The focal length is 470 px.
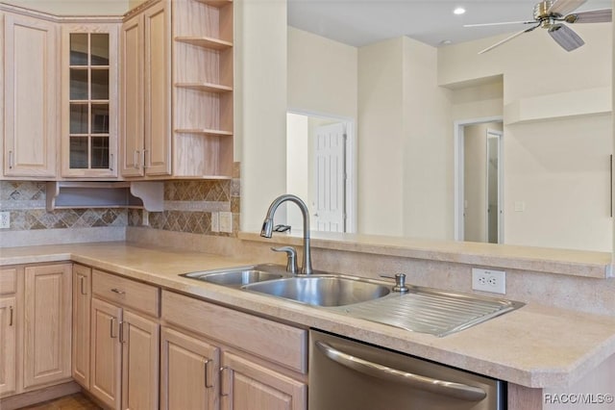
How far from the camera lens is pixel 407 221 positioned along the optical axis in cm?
550

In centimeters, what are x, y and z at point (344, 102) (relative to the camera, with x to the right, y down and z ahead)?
(45, -126, 577)

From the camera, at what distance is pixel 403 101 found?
5430 millimetres

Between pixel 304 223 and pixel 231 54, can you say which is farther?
pixel 231 54

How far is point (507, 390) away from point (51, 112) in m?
3.13

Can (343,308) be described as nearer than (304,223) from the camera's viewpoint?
Yes

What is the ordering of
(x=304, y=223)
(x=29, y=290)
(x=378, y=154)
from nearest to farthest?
(x=304, y=223) < (x=29, y=290) < (x=378, y=154)

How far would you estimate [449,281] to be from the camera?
5.69ft

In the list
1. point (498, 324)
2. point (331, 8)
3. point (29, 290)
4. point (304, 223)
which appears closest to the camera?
point (498, 324)

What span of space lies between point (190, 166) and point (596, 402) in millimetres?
2221

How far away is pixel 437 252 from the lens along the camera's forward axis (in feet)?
5.67

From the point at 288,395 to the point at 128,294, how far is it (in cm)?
115

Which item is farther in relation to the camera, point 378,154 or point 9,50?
point 378,154

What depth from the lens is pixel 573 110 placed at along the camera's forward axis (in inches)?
190

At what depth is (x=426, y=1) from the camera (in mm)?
4422

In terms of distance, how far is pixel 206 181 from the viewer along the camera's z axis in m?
2.98

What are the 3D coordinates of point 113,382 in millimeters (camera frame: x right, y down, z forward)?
(-1003, 918, 2428)

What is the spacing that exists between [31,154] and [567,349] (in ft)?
10.3

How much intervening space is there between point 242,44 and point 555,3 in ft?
5.40

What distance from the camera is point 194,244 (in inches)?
120

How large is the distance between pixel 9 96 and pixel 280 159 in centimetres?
174

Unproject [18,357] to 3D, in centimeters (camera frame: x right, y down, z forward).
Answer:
(-165, 87, 268)

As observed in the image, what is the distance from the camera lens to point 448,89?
6.10 meters
